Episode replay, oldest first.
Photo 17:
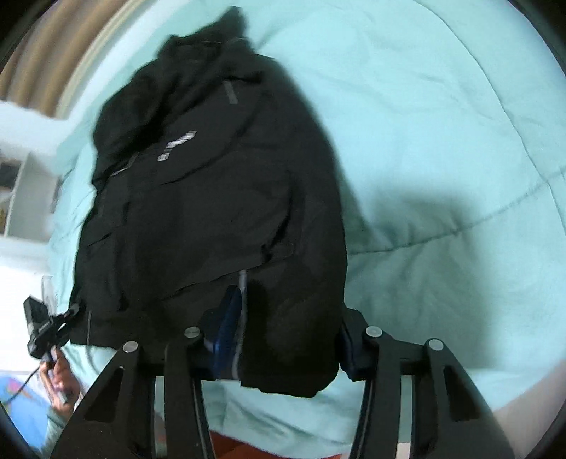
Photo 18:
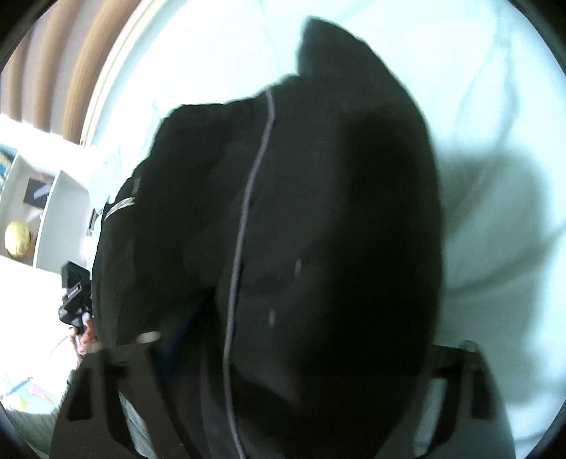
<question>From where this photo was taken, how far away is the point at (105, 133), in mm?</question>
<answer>604</answer>
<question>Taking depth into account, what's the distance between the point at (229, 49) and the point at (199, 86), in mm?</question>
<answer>84</answer>
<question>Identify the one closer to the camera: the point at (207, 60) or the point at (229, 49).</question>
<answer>point at (229, 49)</answer>
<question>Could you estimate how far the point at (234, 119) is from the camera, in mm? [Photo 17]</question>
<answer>213</answer>
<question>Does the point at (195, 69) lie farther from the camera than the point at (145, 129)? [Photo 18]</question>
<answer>no</answer>
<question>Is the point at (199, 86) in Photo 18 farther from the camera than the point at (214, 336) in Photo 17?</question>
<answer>yes</answer>
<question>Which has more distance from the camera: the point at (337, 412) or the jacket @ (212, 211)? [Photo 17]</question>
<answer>jacket @ (212, 211)</answer>
